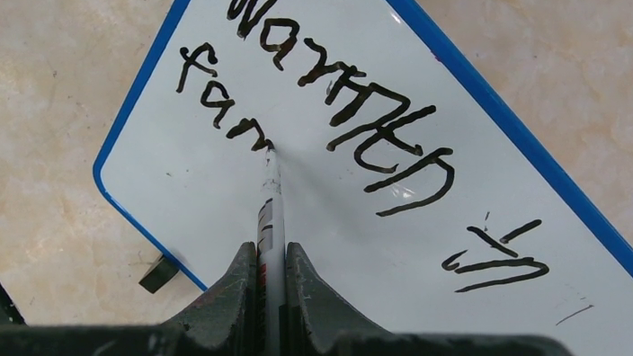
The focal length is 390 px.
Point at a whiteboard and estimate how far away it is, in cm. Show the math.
Position in the image: (443, 222)
Opposite edges: (133, 85), (608, 224)
Span in the image = sqrt((608 - 133)^2 + (224 - 85)^2) = 495 px
Real span ≈ 21.1 cm
Distance = focal length * real span / span in the image = 390 * 21.1 / 495 = 16.6 cm
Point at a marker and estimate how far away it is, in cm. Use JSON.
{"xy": [271, 231], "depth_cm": 13.7}
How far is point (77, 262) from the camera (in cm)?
27.8
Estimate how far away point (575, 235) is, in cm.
14.5
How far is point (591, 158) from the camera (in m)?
0.344
